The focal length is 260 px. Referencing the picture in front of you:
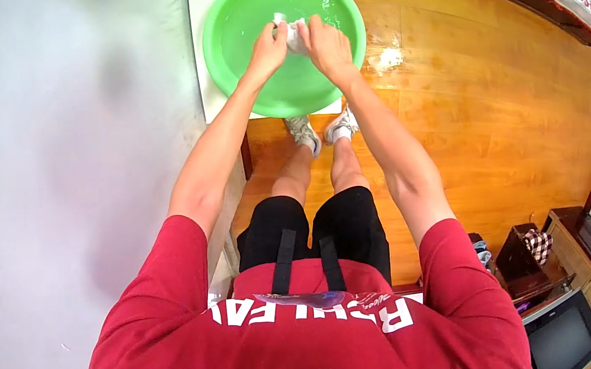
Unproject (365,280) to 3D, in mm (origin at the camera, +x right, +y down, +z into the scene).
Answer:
(138, 186, 469)

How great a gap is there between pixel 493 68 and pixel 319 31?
95.4 cm

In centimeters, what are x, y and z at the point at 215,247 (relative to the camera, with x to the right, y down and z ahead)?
(-25.4, 19.9, 77.6)

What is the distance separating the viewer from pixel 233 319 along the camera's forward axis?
0.237 m

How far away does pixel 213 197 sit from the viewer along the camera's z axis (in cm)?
33.5

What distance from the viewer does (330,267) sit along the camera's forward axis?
19.43 inches

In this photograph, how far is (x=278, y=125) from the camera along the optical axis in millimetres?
1124

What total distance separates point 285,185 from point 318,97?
0.260 metres

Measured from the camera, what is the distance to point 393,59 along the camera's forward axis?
3.064 feet

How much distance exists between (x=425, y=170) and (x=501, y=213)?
1.489 meters

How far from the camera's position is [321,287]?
460mm

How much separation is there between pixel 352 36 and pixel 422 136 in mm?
826

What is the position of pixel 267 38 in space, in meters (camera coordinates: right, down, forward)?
(-0.048, -0.263, 0.410)

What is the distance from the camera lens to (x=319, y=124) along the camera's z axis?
1.114m

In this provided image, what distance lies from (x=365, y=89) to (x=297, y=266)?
13.96 inches

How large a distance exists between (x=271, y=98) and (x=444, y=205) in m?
0.440

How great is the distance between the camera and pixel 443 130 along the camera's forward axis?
1.085 meters

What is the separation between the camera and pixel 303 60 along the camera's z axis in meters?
0.572
